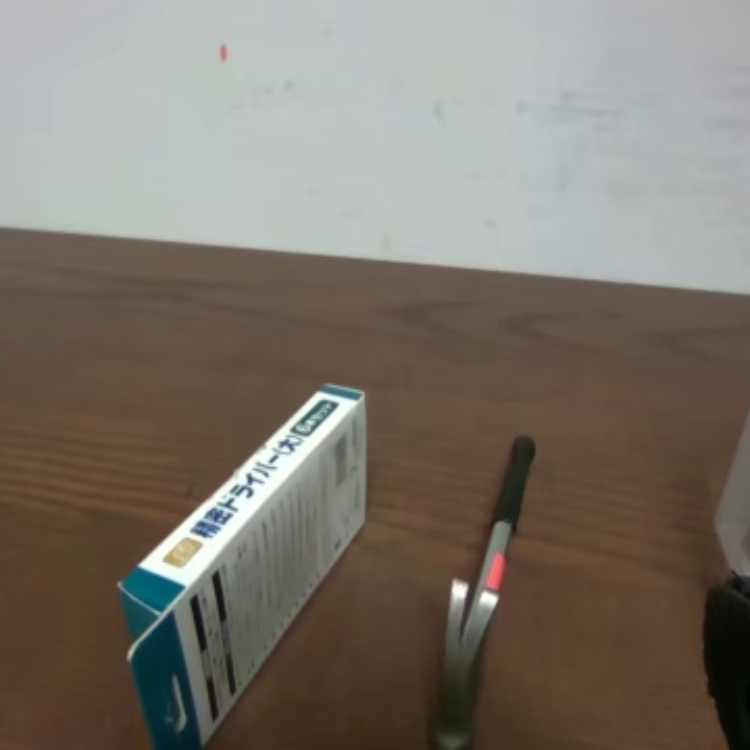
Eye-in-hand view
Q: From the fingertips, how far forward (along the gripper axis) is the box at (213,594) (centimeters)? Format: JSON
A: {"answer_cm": 9.7}
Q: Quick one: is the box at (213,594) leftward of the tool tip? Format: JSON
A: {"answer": true}
